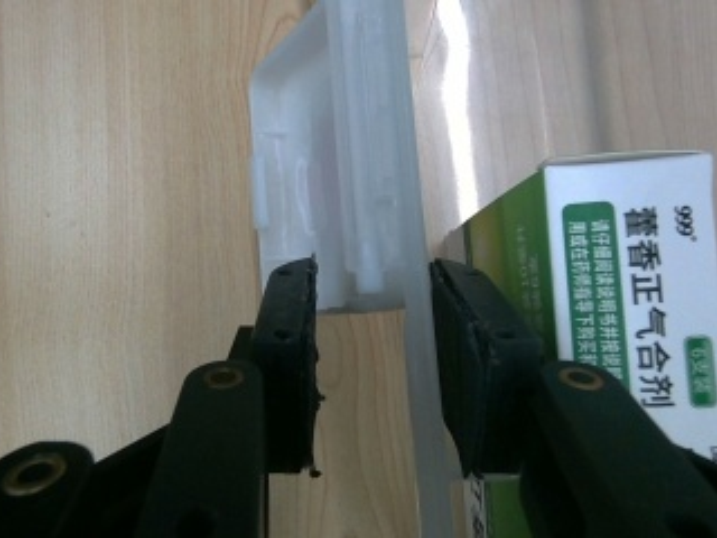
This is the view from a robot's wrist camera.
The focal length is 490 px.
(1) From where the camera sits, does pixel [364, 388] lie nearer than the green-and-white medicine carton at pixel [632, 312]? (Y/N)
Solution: N
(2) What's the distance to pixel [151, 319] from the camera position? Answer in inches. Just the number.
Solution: 7.1
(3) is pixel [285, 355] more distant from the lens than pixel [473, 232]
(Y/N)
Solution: N
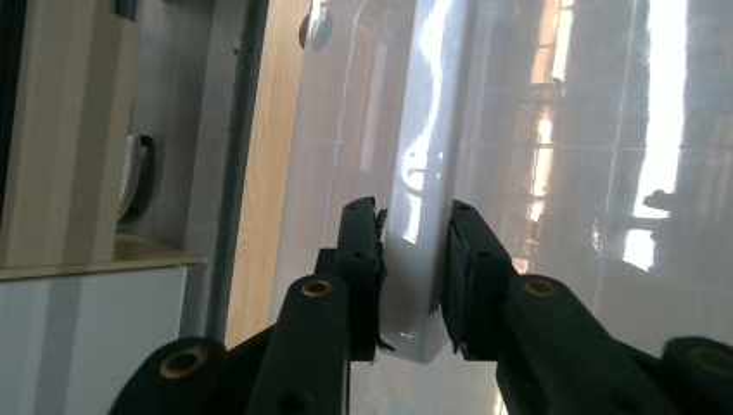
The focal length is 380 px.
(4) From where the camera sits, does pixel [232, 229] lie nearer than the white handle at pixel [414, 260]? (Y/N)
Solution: N
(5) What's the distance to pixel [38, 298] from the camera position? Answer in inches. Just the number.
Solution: 41.3
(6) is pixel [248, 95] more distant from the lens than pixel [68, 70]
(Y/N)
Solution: Y
